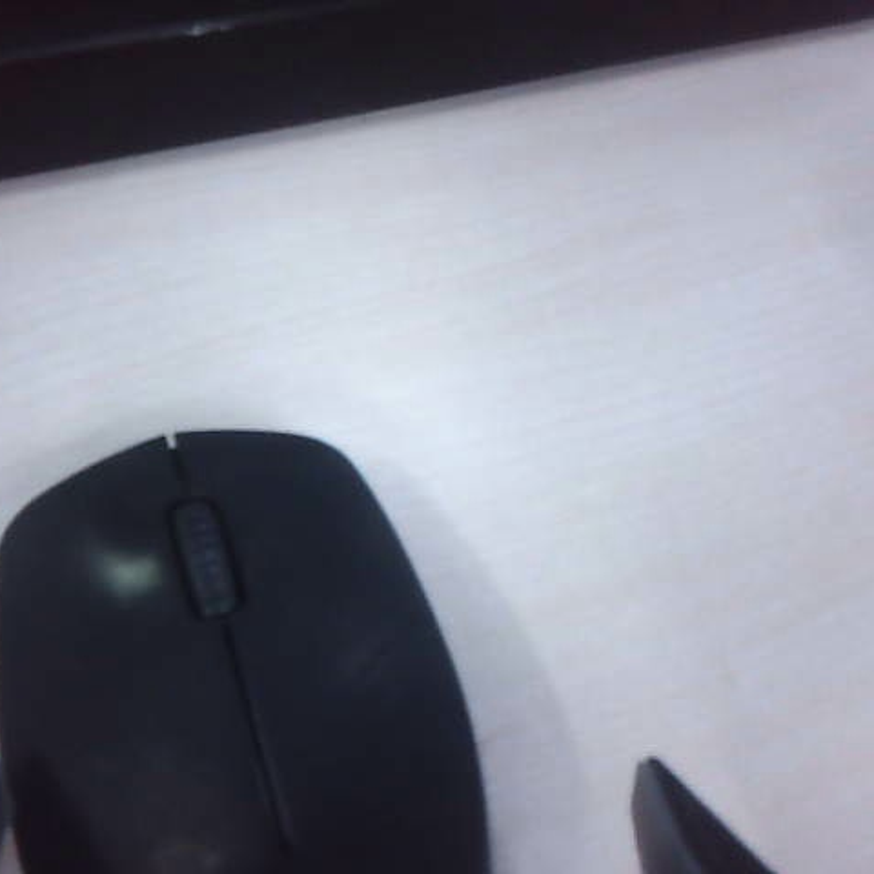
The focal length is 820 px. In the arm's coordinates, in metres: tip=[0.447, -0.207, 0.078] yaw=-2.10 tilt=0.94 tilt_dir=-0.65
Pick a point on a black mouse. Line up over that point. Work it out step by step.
Black mouse: pixel (237, 665)
Where the gripper would land: (307, 774)
Offset right in the picture: about -0.010 m
Offset up in the picture: about 0.013 m
Picture right, in the arm's axes = (cos(yaw), sin(yaw)) = (cos(-2.10), sin(-2.10)) = (-0.505, -0.863)
Picture up, in the arm's axes = (-sin(yaw), cos(yaw)) = (0.863, -0.505)
Move = offset right * picture right + offset up * picture up = -0.010 * (-0.505, -0.863) + 0.013 * (0.863, -0.505) = (0.016, 0.002) m
New position = tip + move = (0.447, -0.207) + (0.016, 0.002) = (0.463, -0.205) m
Distance to move = sqrt(0.016^2 + 0.002^2) = 0.016 m
Lined up before moving (within 0.02 m)? 0.016 < 0.02, so yes
